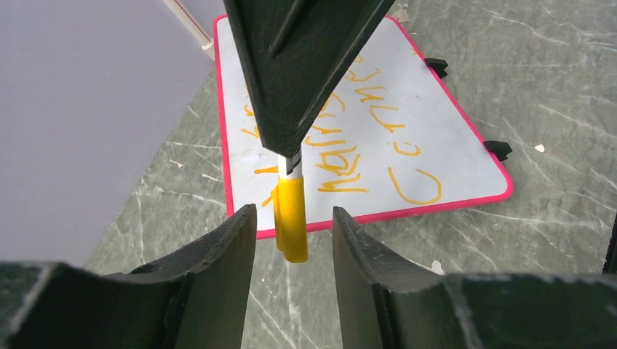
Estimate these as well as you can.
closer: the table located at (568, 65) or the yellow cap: the yellow cap
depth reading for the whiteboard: 37.0 cm
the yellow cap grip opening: 1.4 cm
